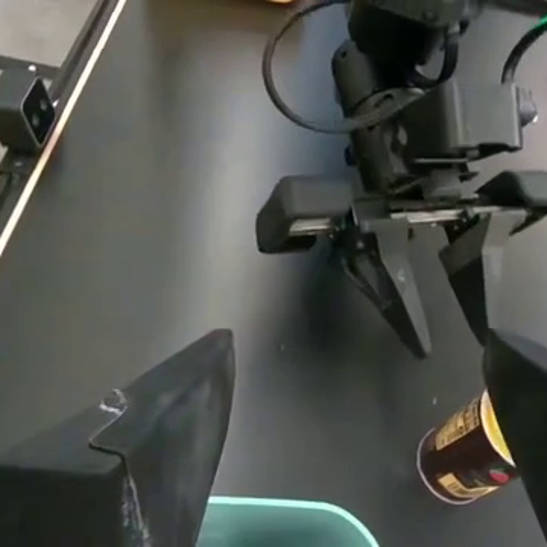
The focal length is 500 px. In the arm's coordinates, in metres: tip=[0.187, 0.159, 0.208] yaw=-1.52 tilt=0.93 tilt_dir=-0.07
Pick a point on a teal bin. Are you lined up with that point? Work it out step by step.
Teal bin: at (246, 521)
Going straight down, the gripper lands at: (281, 497)
Offset right in the image ≈ -0.021 m
Offset up in the image ≈ -0.019 m
Image right, in the arm's axes = (cos(yaw), sin(yaw)) = (cos(-1.52), sin(-1.52)) = (0.051, -0.999)
Image up, in the arm's axes = (-sin(yaw), cos(yaw)) = (0.999, 0.051)
Move = offset right × image right + offset up × image up = -0.021 × (0.051, -0.999) + (-0.019) × (0.999, 0.051) = (-0.020, 0.020) m
Target = tip + move = (0.187, 0.159) + (-0.020, 0.020) = (0.167, 0.179) m
Distance to move = √((-0.020)² + 0.020²) = 0.028 m
Lined up (within 0.02 m)? 0.028 ≥ 0.02, so no
